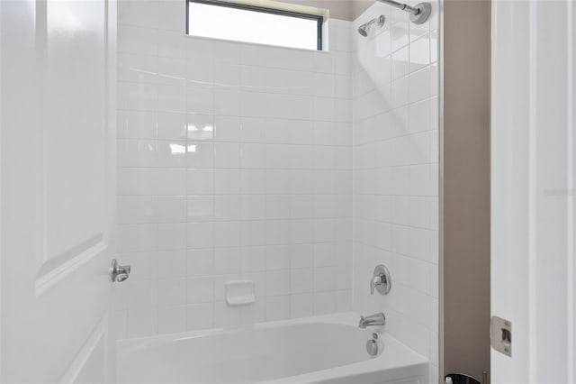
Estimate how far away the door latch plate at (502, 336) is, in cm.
49.7
